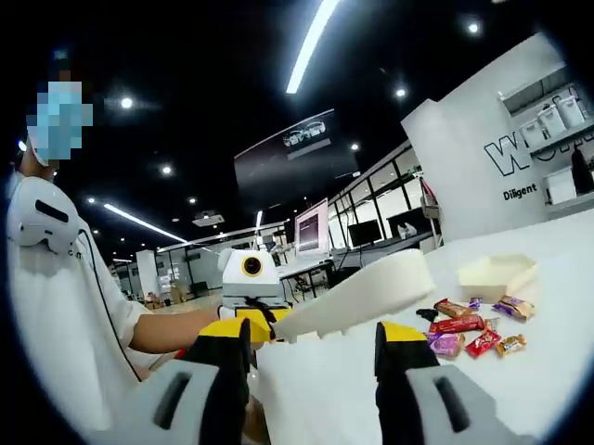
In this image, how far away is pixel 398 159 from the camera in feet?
11.468

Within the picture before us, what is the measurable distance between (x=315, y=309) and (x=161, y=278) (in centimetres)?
565.5

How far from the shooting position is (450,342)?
0.170 m

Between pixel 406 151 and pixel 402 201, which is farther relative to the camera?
pixel 402 201

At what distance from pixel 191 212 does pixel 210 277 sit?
1.707 m

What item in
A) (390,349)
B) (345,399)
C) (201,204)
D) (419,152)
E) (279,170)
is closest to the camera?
(390,349)

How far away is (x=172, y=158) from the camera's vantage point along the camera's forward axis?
233.2 centimetres

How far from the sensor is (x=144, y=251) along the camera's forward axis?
3993 mm

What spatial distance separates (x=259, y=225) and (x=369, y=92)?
391.6 cm

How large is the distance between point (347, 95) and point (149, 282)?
6.012m

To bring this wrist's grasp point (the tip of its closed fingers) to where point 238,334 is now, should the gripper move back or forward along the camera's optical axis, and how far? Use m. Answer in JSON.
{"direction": "back", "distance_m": 0.044}

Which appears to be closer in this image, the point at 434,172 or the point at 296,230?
the point at 296,230

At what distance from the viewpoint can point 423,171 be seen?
2.375 meters

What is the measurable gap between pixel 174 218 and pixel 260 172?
4.382m

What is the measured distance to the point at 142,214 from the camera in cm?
342.0

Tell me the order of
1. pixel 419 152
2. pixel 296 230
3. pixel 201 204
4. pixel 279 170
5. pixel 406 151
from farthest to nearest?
pixel 201 204
pixel 406 151
pixel 419 152
pixel 296 230
pixel 279 170

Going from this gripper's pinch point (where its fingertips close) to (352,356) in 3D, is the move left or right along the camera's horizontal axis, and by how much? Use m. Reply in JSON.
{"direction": "right", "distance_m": 0.059}

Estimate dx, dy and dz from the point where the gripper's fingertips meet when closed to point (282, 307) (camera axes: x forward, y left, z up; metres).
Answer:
(0.079, 0.039, -0.026)

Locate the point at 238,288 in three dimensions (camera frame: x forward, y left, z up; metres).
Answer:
(0.228, 0.086, -0.069)

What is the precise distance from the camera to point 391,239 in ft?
8.820

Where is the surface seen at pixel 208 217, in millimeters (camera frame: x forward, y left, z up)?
(4369, 2439, 414)

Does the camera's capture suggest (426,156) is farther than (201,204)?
No

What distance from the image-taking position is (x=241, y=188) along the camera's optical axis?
980 millimetres

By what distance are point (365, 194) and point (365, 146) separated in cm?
144.0

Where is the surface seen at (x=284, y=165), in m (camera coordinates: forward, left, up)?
(0.874, 0.108, 0.323)

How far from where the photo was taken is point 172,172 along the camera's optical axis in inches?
104.68

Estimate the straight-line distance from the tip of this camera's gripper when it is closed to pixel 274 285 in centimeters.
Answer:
13.0
